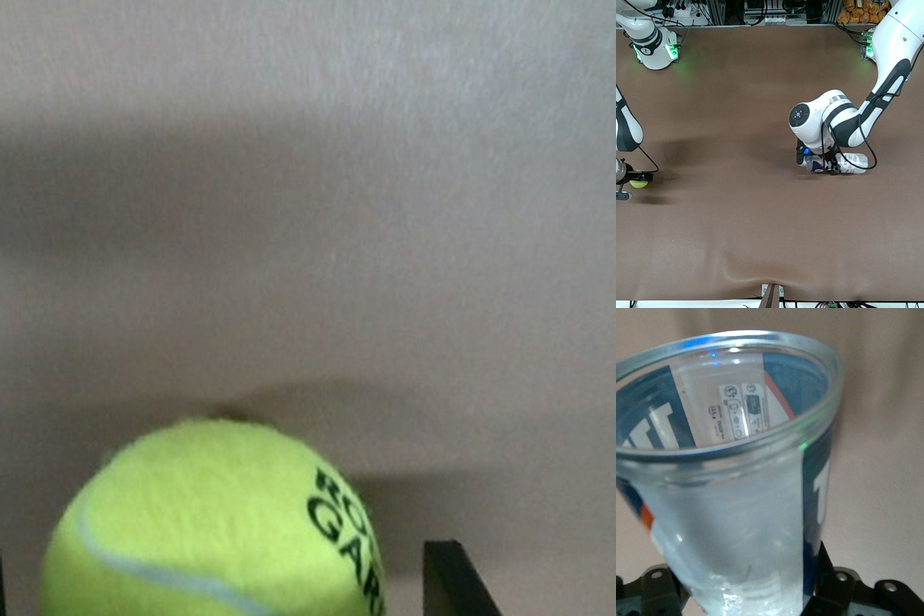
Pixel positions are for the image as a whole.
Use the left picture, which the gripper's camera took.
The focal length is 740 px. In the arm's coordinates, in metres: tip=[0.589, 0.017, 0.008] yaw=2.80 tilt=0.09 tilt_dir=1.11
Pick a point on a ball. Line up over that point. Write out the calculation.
Ball: at (217, 587)
Where the gripper would land: (213, 563)
Error right in the image ~ 0.004 m
Error up in the image ~ 0.023 m, ignoring height (the point only appears below the landing spot because of the viewpoint)
Image right, in the arm's axes = (cos(yaw), sin(yaw)) = (cos(2.80), sin(2.80)) = (-0.942, 0.335)
Image up, in the arm's axes = (-sin(yaw), cos(yaw)) = (-0.335, -0.942)
Move = error right * image right + error up * image up = 0.004 * (-0.942, 0.335) + 0.023 * (-0.335, -0.942) = (-0.011, -0.020) m
New position = tip + move = (0.589, 0.017) + (-0.011, -0.020) = (0.578, -0.003) m
Length of the move = sqrt((-0.011)**2 + (-0.020)**2) = 0.023 m
Lined up before the move (within 0.02 m)? 0.023 >= 0.02, so no
